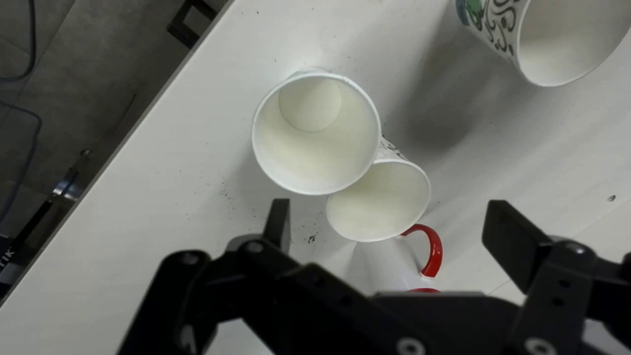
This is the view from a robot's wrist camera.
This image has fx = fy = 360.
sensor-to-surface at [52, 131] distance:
120.1 cm
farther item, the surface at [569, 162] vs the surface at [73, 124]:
The surface at [73, 124]
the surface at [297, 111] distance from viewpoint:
35.2 cm
